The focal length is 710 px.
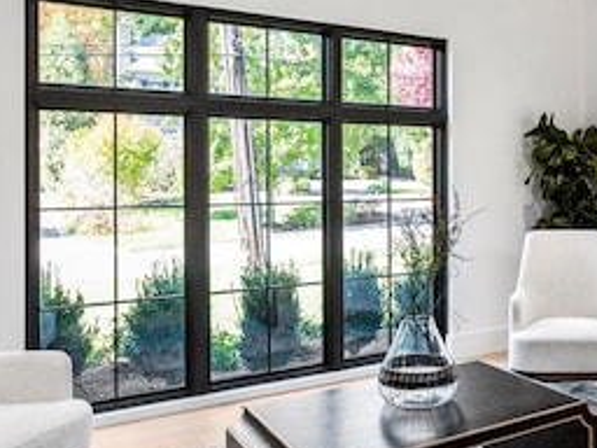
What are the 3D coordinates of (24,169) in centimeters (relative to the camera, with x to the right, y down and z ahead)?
(-129, -29, 395)

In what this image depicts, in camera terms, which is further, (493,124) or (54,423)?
(493,124)

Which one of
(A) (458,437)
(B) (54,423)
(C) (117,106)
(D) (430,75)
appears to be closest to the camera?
(A) (458,437)

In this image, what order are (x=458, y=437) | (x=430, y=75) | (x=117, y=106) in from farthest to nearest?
(x=430, y=75), (x=117, y=106), (x=458, y=437)

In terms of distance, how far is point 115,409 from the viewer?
425 cm

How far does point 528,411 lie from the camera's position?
2629mm

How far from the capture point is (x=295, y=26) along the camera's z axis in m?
4.46

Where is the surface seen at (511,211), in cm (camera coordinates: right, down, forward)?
(158, -9, 507)

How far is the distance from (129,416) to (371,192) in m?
1.90

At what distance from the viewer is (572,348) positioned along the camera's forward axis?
361cm

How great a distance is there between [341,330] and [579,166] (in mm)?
2063

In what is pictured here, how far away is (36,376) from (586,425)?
2.18 meters

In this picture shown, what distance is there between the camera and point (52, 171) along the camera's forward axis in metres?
4.11

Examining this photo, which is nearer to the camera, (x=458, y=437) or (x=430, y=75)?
(x=458, y=437)

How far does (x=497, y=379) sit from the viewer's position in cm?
306

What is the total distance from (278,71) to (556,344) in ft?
7.62

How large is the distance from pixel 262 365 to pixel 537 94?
8.99 ft

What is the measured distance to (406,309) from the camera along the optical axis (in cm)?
491

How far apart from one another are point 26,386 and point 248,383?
1.56 meters

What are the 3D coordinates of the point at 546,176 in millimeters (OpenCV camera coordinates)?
(1821, -346, 4978)

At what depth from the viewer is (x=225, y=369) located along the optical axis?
4506mm

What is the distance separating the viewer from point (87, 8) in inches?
161

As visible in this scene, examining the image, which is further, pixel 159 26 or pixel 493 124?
pixel 493 124
